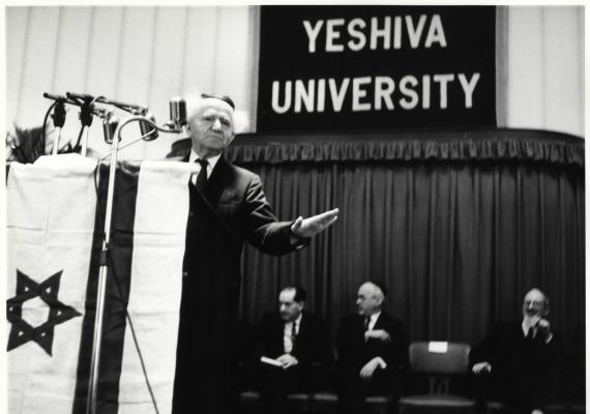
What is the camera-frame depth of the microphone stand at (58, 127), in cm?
275.2
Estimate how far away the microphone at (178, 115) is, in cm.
252.5
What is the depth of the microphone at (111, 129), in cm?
259.2
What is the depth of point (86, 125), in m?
2.70
